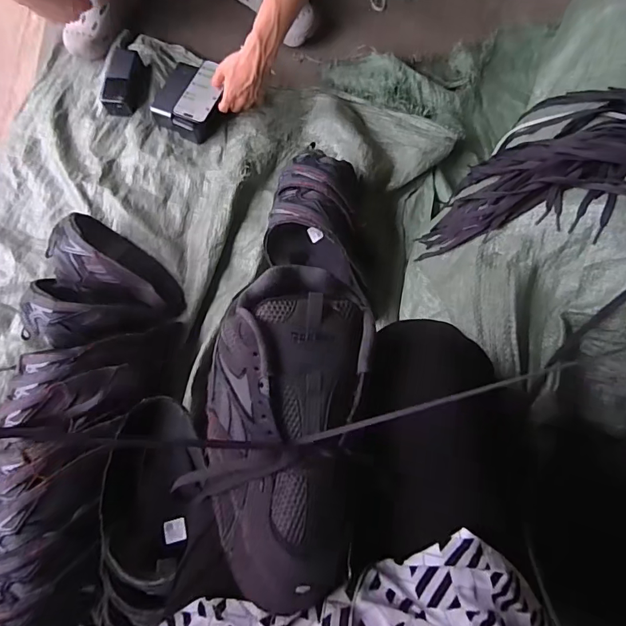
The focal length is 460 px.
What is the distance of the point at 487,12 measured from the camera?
3.226ft

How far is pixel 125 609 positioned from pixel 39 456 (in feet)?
0.729

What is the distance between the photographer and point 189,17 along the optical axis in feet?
3.396

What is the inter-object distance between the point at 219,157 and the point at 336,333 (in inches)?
26.10

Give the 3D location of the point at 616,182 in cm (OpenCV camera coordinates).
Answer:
(33.3, -14.5, 48.4)

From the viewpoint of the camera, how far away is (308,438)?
33.9 cm

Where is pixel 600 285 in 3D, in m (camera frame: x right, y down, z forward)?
(0.310, -0.032, 0.485)

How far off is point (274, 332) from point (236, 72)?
0.628 m

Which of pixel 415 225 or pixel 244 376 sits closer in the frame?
pixel 244 376

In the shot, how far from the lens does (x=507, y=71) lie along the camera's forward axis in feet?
3.113

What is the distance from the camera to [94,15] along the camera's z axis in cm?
92.2

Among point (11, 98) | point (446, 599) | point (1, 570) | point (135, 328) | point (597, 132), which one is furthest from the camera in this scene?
point (11, 98)

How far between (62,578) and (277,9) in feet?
2.795

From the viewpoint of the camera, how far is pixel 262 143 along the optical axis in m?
0.871

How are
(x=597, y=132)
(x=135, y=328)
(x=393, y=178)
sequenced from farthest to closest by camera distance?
1. (x=393, y=178)
2. (x=135, y=328)
3. (x=597, y=132)

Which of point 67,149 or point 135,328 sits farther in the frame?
point 67,149

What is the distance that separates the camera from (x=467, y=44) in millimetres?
932

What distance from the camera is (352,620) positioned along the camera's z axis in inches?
13.81

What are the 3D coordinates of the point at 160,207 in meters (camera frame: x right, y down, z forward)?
(-0.290, -0.204, 0.863)

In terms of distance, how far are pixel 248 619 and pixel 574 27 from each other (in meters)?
0.889

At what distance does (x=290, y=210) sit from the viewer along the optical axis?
0.723 metres

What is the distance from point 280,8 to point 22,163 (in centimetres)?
59.1

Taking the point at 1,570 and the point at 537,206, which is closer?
the point at 537,206
